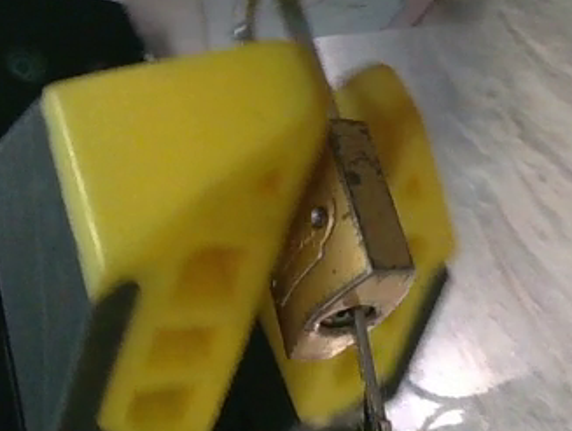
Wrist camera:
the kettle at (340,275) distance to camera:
Not in frame
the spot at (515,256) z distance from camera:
5.9 in
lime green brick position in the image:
Not in the image
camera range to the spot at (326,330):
3.8 in
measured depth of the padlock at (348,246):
3.5 in
